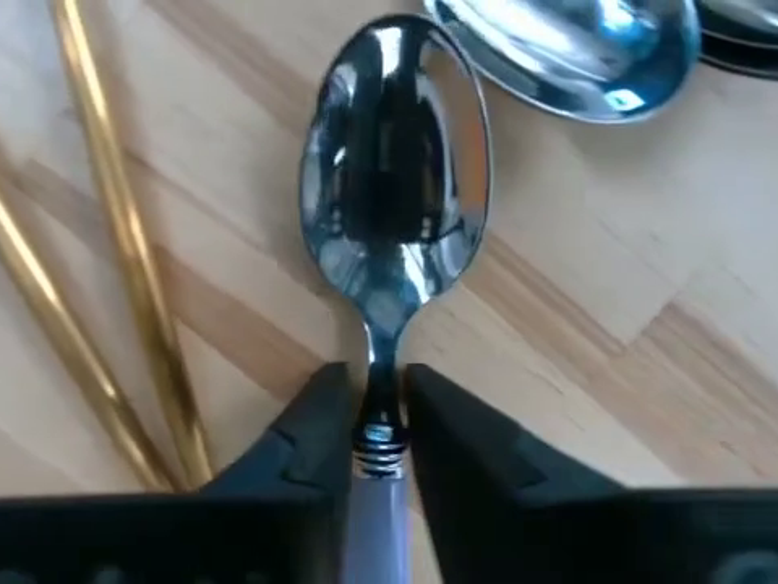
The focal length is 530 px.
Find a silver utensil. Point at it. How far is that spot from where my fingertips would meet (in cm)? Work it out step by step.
Where the fingertips would meet: at (389, 380), depth ≈ 10.9 cm
Silver utensil: at (594, 57), depth ≈ 8.6 cm
Ahead = object depth − fingertip depth = 8.6 − 10.9 = -2.3 cm
Right of the fingertips ≈ 3.1 cm
Down from the fingertips ≈ -5.7 cm
Straight-line distance = √(ahead² + right² + down²) = √((-2.3)² + 3.1² + (-5.7)²) = 6.9 cm
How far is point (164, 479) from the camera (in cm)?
10.7
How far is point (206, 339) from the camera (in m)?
0.102
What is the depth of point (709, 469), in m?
0.110
